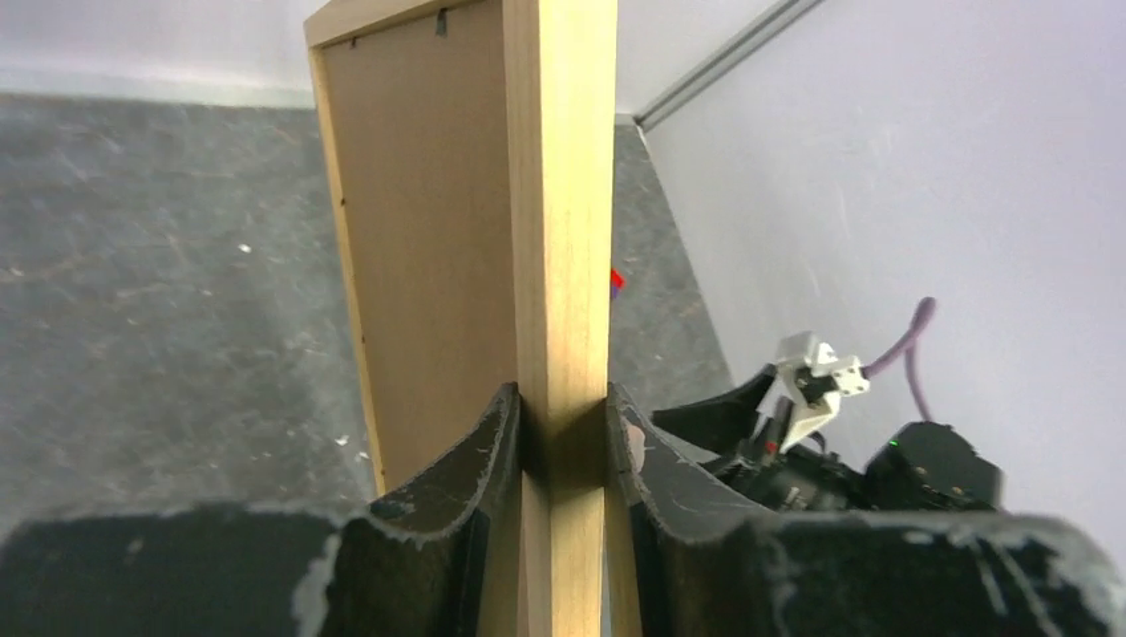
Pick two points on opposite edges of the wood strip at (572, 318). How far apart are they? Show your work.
Physical size ≈ 1.9 cm
Opposite edges: (517, 318), (607, 318)
Apparent size = 607 − 517 = 90 px
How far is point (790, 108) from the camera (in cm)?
81.3
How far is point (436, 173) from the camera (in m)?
0.191
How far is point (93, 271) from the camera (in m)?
0.462
